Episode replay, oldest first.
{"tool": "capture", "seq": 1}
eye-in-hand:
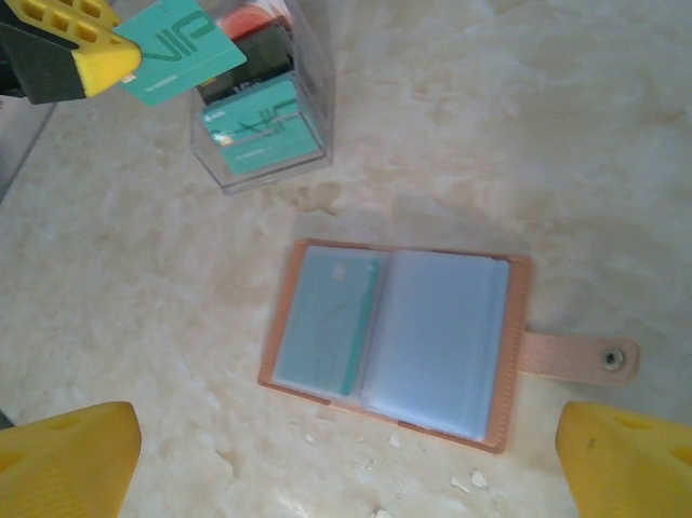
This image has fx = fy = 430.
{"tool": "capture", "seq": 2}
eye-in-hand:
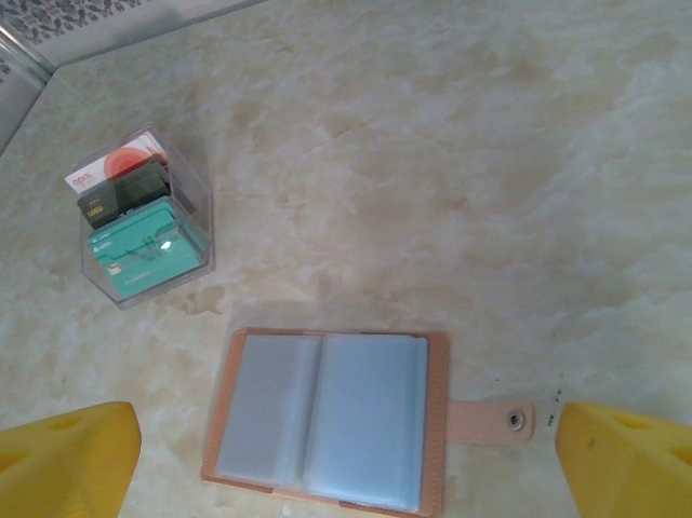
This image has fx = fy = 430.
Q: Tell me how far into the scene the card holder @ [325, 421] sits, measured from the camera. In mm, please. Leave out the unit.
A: 262
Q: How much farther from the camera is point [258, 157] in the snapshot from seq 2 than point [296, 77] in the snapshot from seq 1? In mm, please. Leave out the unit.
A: 117
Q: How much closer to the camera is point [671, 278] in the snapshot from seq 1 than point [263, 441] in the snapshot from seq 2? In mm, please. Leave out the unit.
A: 70
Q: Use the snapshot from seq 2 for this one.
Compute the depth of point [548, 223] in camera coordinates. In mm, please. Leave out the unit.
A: 274
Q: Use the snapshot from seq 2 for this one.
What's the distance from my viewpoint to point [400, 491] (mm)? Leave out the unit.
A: 229
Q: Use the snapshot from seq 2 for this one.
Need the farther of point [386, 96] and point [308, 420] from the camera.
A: point [386, 96]
